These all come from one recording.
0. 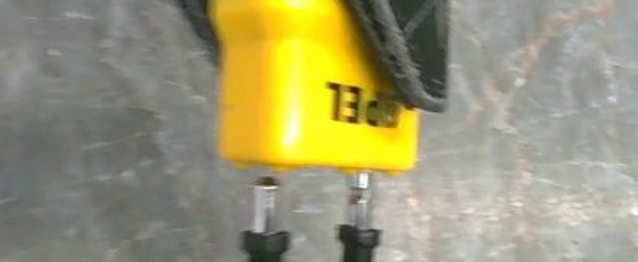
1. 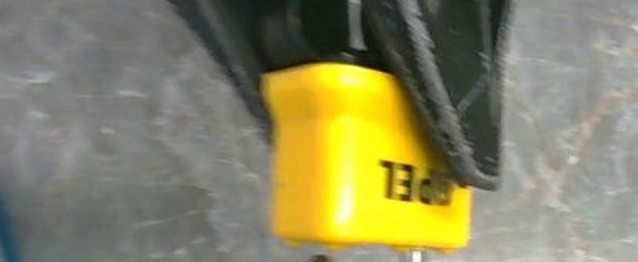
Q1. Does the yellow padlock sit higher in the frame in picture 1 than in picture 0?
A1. No

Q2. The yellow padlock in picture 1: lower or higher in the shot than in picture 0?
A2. Lower

